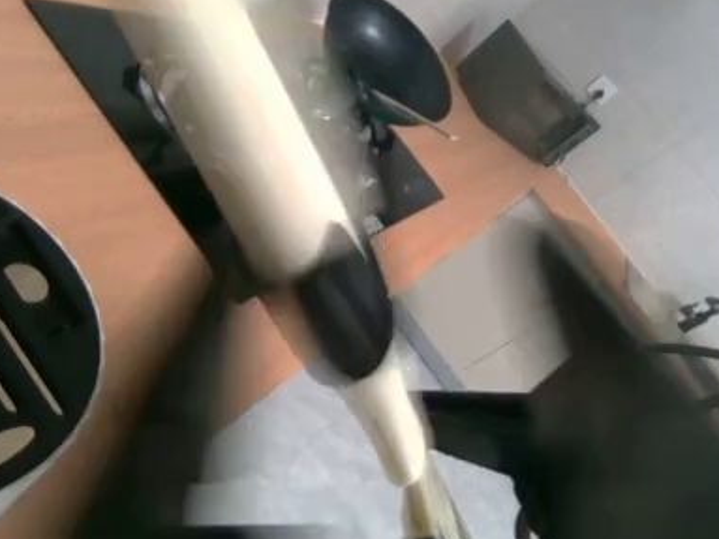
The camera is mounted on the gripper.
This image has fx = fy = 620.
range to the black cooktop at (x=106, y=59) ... 66.5 cm
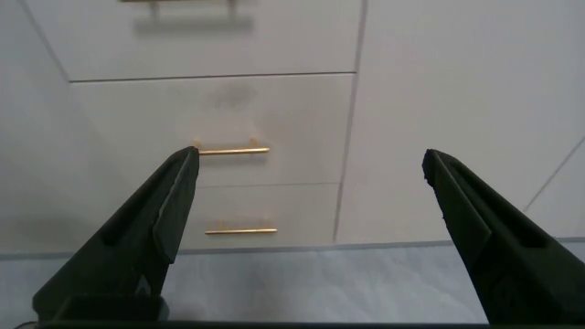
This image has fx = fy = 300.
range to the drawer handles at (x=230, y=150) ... 47.8 cm
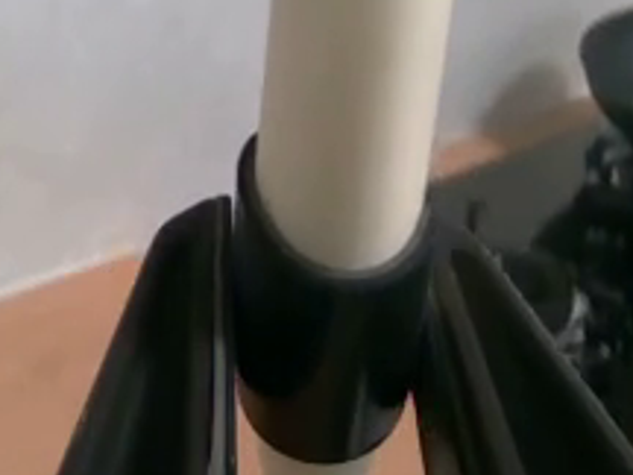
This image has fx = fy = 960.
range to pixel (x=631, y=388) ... 66.8 cm
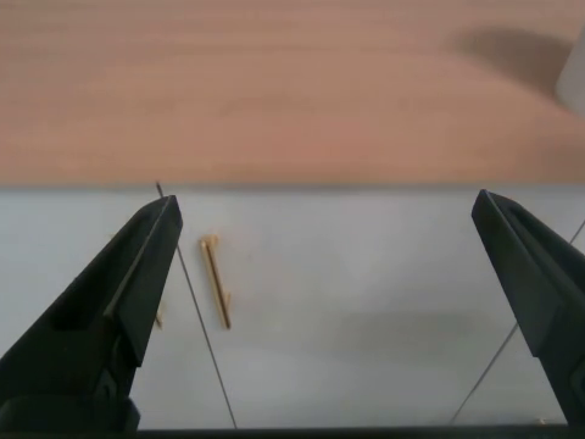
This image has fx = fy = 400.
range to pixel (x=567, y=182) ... 29.3 cm
